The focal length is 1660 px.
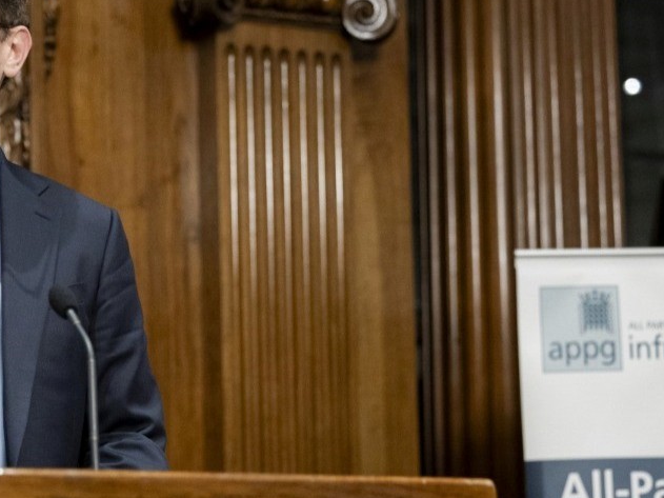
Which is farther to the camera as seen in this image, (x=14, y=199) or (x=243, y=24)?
(x=243, y=24)

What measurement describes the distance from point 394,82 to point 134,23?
2.58ft

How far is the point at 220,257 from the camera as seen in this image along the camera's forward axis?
14.1 feet

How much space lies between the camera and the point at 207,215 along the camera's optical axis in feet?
14.4

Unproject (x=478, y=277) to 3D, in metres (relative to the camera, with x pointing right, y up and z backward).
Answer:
(0.41, -0.08, -4.65)

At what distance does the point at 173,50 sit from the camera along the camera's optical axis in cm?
442

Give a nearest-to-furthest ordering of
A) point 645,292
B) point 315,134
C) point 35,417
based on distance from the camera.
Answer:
1. point 35,417
2. point 645,292
3. point 315,134

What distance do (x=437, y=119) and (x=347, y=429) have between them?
3.12 feet

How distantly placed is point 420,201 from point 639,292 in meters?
1.10

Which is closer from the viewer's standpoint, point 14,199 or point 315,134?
point 14,199

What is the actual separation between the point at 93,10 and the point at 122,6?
0.29ft

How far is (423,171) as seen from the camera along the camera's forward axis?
4.78 metres

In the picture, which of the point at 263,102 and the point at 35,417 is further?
the point at 263,102

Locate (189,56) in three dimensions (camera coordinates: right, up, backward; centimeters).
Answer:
(-38, 52, -444)

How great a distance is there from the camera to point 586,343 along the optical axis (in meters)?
3.77

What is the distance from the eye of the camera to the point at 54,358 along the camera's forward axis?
2.33 metres

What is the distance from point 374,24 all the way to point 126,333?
2.27 meters

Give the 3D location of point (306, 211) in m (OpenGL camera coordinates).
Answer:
(-0.07, 0.10, -4.47)

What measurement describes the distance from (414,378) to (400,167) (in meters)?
0.59

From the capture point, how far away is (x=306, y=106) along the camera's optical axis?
4512 mm

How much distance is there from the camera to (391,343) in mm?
4581

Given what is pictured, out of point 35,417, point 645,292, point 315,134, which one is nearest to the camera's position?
point 35,417

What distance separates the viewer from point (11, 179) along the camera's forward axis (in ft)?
8.10
